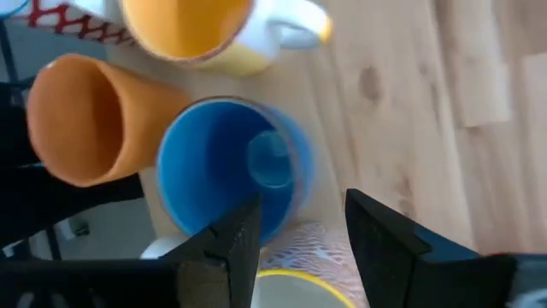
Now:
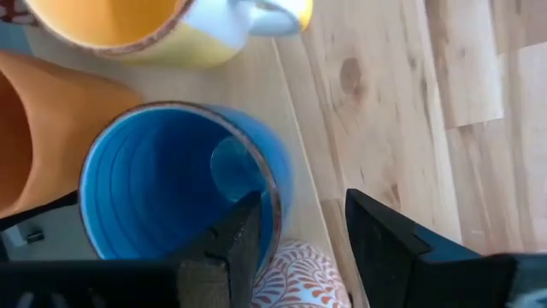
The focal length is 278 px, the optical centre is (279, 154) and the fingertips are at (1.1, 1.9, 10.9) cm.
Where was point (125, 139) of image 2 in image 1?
[189, 126]
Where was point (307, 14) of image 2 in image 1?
[325, 32]
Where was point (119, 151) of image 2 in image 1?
[183, 137]
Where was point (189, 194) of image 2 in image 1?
[229, 176]
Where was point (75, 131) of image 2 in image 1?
[150, 123]
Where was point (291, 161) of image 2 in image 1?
[314, 152]
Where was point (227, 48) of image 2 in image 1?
[264, 59]
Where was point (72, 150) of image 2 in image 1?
[146, 137]
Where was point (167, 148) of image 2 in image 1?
[216, 136]
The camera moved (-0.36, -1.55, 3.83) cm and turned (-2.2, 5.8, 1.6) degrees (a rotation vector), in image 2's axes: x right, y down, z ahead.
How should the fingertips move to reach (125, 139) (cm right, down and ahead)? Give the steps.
Match in image 1: (189, 126)
Lens distortion: small
Without the rotation = (189, 126) rotated by (2.2, -5.8, -1.6) degrees = (155, 117)
Disparity in x = 155 - 125 = 30 px
Pixels from centre = 155 - 279 = -124 px
Depth = (focal length · move right - pixels from centre · move ahead) / disparity = (278 · (-0.36) - (-124) · 3.83) / 30 = (-100.08 - (-474.92)) / 30 = 374.84 / 30 = 12.5 cm
Right of the camera = (x - centre x) · depth / focal length = (125 - 279) · 12.5 / 278 = -6.9 cm
Down from the camera = (y - centre y) · depth / focal length = (139 - 154) · 12.5 / 278 = -0.7 cm
From the fingertips = (right, down, depth) - fingertips = (-6.9, -0.7, 12.5) - (1.1, 1.9, 10.9) = (-8.0, -2.6, 1.6) cm
Would the fingertips close on that exact spot? no
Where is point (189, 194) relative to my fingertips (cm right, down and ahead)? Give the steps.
Match in image 1: (229, 176)
Lens distortion: small
Without the rotation = (229, 176) rotated by (2.2, -5.8, -1.6) degrees = (200, 167)
Disparity in y = 167 - 194 = -27 px
Pixels from centre = 167 - 154 = 13 px
Depth = (focal length · move down - pixels from centre · move ahead) / disparity = (278 · (-1.55) - 13 · 3.83) / (-27) = (-430.9 - 49.79) / (-27) = -480.69 / (-27) = 17.8 cm
Right of the camera = (x - centre x) · depth / focal length = (189 - 279) · 17.8 / 278 = -5.8 cm
Down from the camera = (y - centre y) · depth / focal length = (194 - 154) · 17.8 / 278 = 2.6 cm
From the fingertips = (right, down, depth) - fingertips = (-5.8, 2.6, 17.8) - (1.1, 1.9, 10.9) = (-6.9, 0.7, 6.9) cm
Would the fingertips close on that exact spot? no
